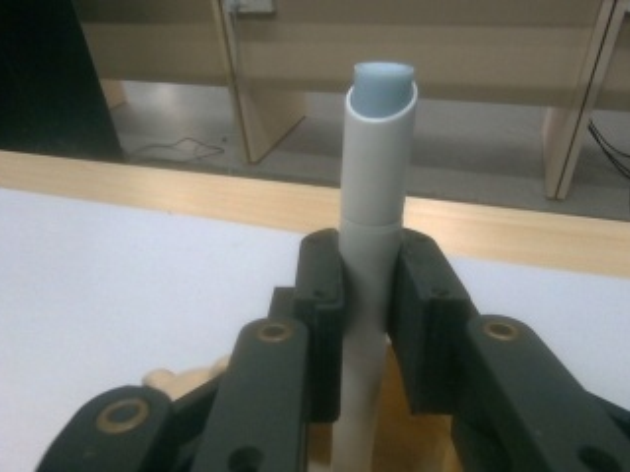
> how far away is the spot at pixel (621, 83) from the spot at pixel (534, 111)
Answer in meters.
~0.911 meters
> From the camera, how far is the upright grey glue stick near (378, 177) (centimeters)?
~7.9 centimeters
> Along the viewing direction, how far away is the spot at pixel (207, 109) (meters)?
~2.328 meters
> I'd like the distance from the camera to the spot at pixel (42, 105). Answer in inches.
~45.4 inches
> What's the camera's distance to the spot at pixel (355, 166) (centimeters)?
~8.0 centimeters
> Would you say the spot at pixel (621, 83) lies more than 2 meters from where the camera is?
no
